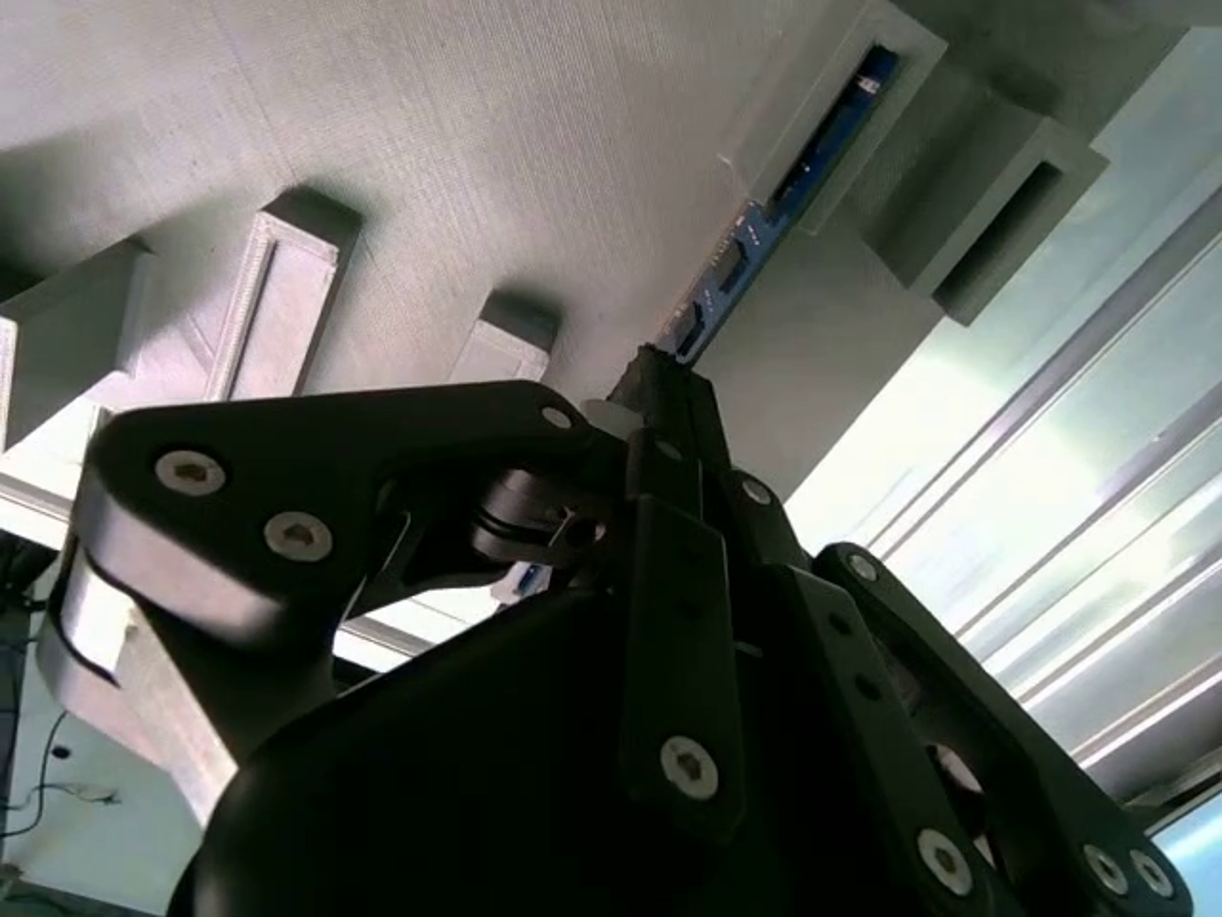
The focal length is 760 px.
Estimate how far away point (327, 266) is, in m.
0.152
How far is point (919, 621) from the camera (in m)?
0.111
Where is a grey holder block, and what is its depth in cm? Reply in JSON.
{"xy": [1020, 170], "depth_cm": 12.8}
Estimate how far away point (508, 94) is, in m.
0.143
